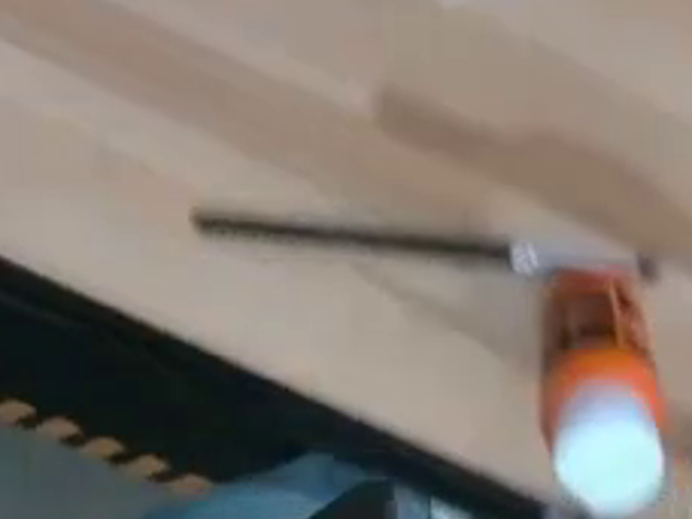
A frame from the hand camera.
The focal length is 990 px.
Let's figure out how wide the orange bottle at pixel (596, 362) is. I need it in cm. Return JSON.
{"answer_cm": 3.0}

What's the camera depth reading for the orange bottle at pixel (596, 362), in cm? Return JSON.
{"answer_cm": 26.0}

